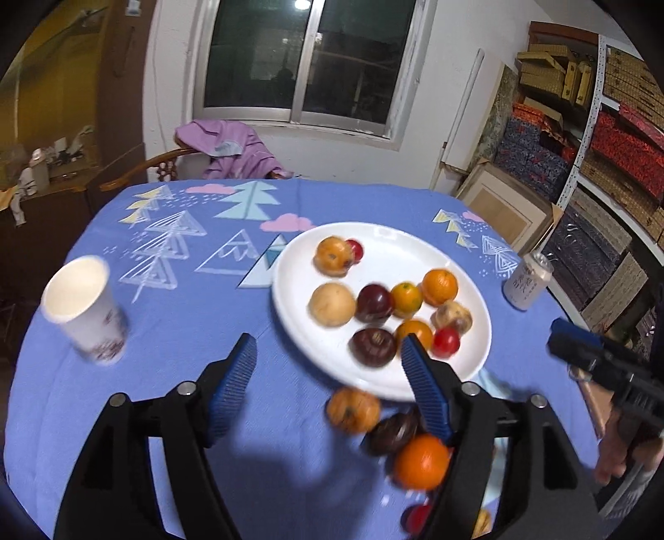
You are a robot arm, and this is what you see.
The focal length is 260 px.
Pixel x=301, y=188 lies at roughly 18.7 inches from the camera.
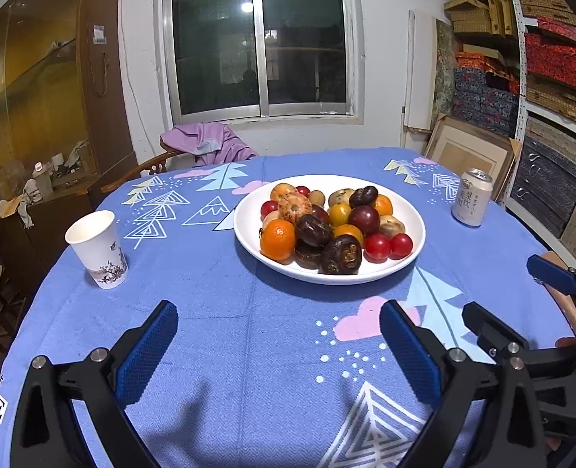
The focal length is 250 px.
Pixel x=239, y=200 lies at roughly 17.1 inches from the camera.
